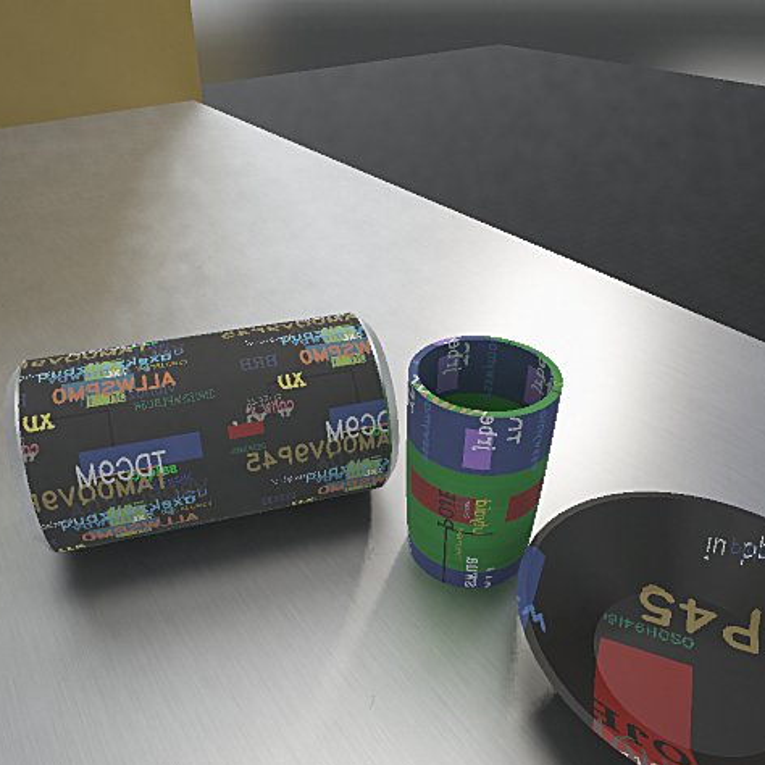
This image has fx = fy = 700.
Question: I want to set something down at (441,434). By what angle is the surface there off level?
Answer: 90°.

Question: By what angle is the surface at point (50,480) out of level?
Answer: 68°.

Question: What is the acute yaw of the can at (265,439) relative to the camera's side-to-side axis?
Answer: 18°.

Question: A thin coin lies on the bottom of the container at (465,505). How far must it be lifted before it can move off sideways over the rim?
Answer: 0.067 meters.

